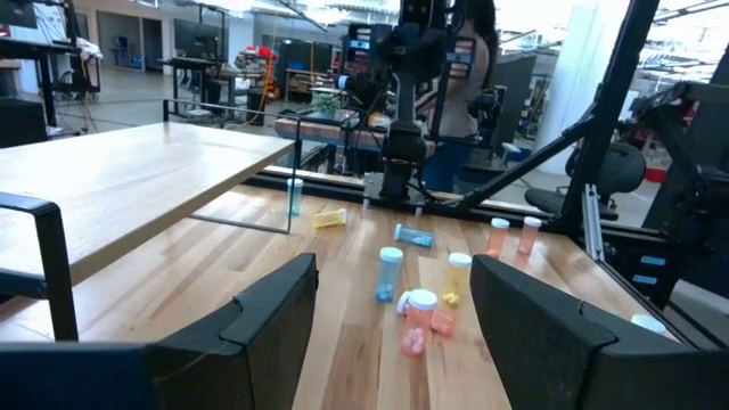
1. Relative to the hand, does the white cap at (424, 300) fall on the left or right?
Right
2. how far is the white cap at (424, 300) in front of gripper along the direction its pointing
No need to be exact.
8 in
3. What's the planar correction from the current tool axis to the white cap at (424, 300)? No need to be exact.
Right by 2 in / down by 6 in
